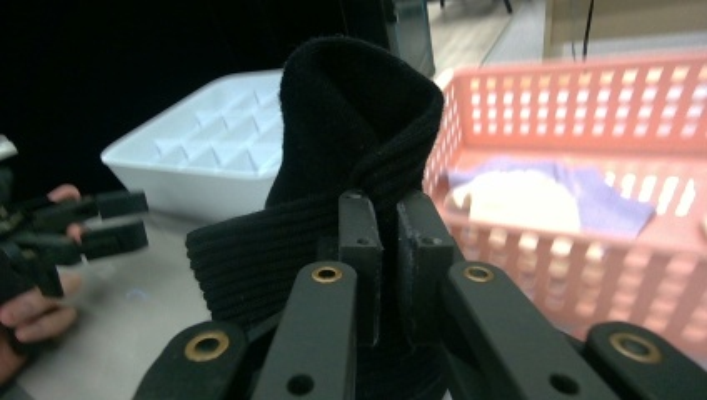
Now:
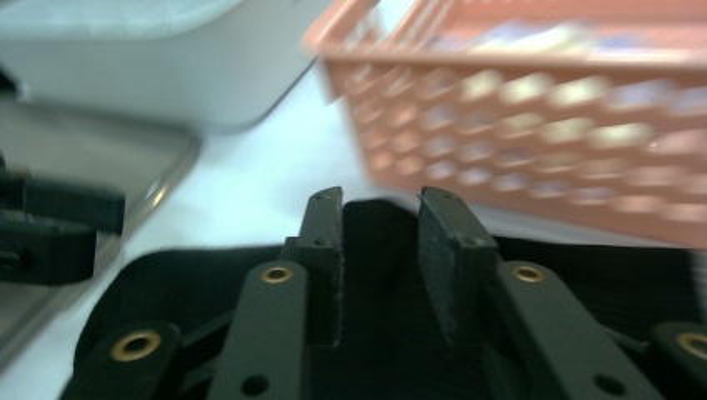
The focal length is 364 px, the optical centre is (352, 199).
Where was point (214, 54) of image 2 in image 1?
hidden
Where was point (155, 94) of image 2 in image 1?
[241, 210]
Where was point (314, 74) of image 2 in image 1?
hidden
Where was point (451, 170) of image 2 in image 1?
hidden
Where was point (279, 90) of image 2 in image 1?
hidden
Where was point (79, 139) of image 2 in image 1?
[176, 239]
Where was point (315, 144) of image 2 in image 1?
hidden
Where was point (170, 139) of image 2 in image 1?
hidden
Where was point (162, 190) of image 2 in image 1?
hidden
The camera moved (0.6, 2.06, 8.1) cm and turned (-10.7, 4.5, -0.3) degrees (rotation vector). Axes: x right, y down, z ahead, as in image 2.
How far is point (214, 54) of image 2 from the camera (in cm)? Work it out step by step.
Same point in image 1: hidden, so can't triangulate
Estimated depth ~ 21.4 cm
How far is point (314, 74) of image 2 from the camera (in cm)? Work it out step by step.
Same point in image 1: hidden, so can't triangulate
Estimated depth ~ 29.4 cm
